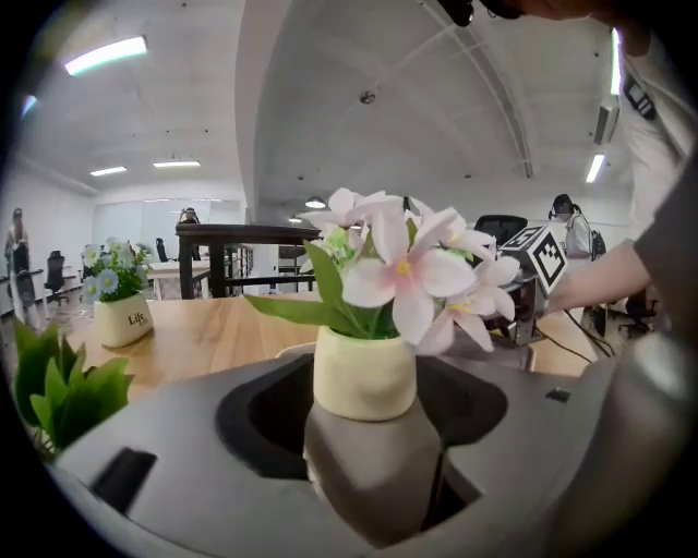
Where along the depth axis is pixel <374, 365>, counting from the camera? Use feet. 0.3
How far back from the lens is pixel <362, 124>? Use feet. 8.2
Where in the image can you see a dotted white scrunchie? no dotted white scrunchie in this image
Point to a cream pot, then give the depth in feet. <365, 375>, 0.3 feet
